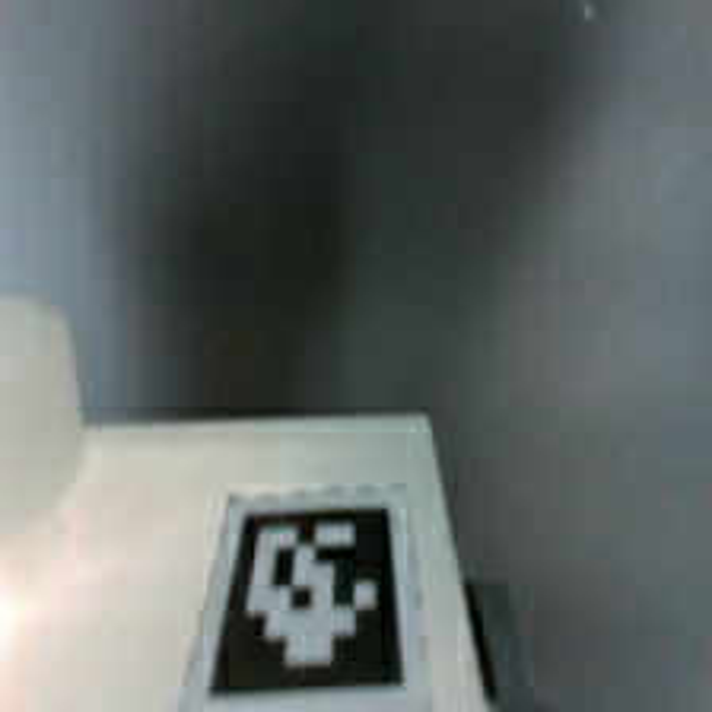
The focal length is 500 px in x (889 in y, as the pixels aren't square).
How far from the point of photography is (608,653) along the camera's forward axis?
148 millimetres

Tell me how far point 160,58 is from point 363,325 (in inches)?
2.24

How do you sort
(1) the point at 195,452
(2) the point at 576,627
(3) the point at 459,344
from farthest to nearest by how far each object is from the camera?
(2) the point at 576,627, (3) the point at 459,344, (1) the point at 195,452

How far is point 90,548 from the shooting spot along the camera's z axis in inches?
3.42

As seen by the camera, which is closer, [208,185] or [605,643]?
[208,185]

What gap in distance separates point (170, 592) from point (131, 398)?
5.6 centimetres

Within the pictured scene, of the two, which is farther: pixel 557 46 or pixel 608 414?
pixel 608 414

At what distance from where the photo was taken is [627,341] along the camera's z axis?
12.6 cm

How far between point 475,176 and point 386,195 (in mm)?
21

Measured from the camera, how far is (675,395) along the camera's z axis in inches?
5.10

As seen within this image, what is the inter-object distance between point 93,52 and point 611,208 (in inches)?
4.67

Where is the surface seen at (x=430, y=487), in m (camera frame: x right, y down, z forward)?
(0.014, 0.016, 0.102)

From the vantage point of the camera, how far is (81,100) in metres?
0.112

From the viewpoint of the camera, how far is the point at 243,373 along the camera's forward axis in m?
0.127

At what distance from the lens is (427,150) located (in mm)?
115

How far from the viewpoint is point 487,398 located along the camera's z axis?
5.08 inches

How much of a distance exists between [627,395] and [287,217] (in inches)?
3.53

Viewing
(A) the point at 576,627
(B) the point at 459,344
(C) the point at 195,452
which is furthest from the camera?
(A) the point at 576,627

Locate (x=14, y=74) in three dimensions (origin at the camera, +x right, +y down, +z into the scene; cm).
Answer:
(-7.6, -3.4, 11.0)

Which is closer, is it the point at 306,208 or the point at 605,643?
the point at 306,208

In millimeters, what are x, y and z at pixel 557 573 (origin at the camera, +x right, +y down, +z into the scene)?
(55, 35, 142)

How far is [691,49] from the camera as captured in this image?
11.1cm

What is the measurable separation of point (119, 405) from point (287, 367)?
0.043m
